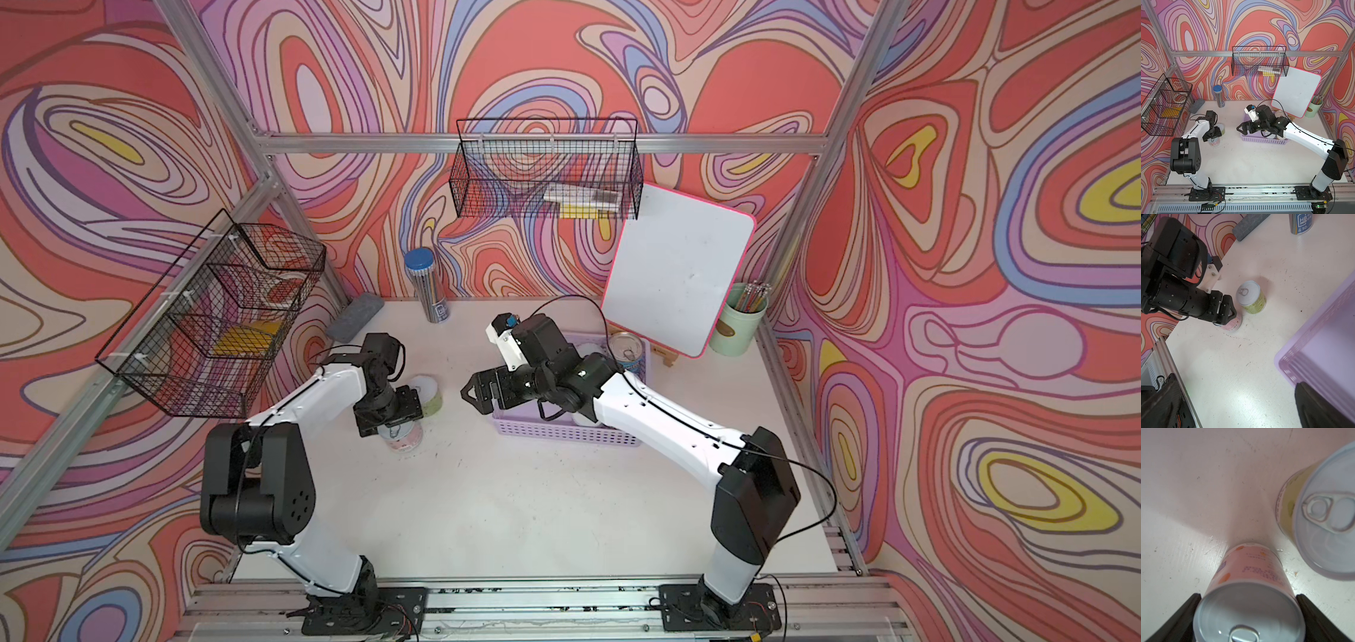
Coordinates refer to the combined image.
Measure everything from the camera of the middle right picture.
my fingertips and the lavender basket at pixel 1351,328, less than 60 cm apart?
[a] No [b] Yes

b

